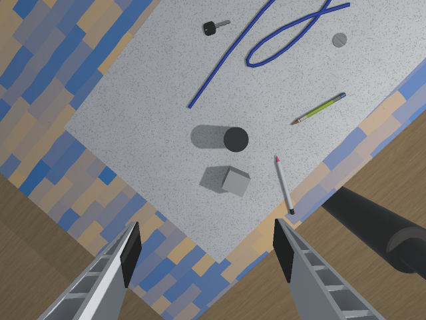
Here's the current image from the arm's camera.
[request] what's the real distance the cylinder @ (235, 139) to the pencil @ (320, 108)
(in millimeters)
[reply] 168 millimeters
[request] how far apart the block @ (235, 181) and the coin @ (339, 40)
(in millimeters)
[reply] 296 millimeters
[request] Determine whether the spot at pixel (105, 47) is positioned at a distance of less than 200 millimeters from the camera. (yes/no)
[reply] no
